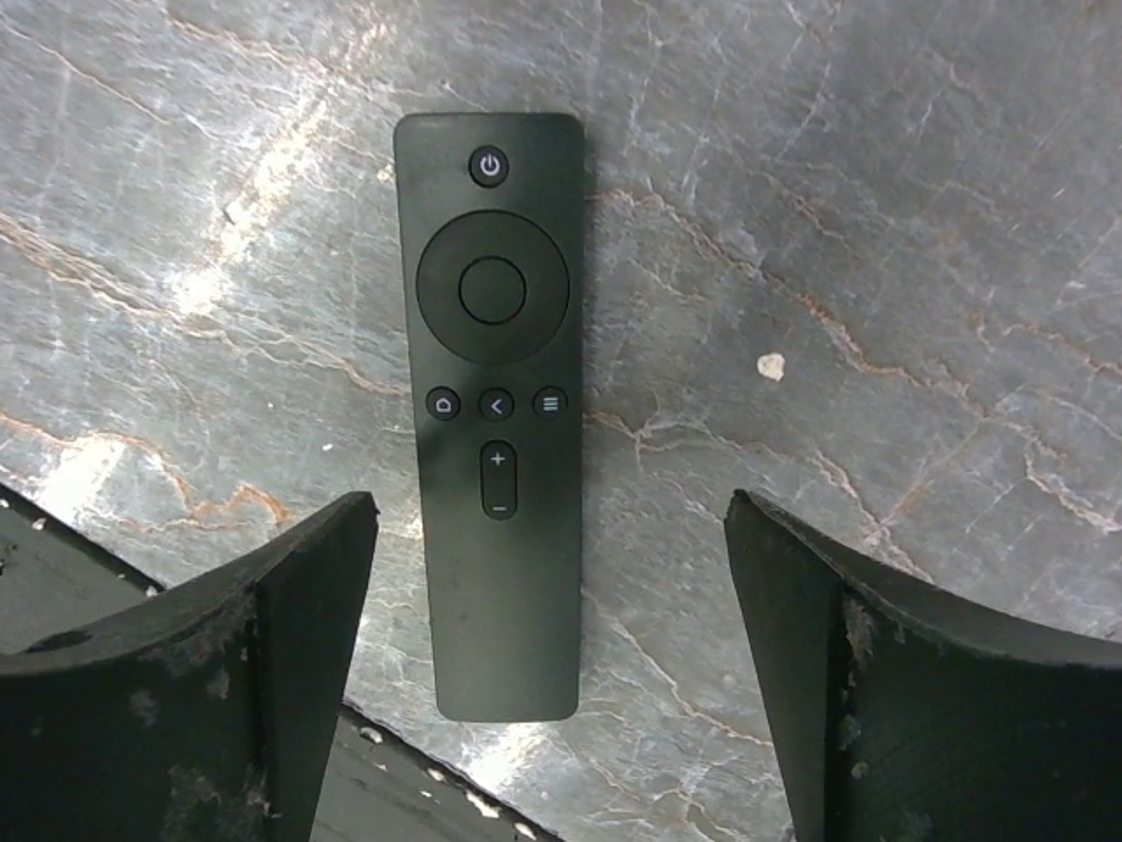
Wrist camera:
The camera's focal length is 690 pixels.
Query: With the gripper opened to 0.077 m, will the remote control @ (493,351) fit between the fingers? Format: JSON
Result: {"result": true}
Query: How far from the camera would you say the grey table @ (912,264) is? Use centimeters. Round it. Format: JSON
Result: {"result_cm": 16}
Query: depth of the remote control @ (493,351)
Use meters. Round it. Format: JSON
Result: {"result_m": 0.15}
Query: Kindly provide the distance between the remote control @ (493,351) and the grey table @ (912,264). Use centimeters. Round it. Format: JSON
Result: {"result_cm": 10}
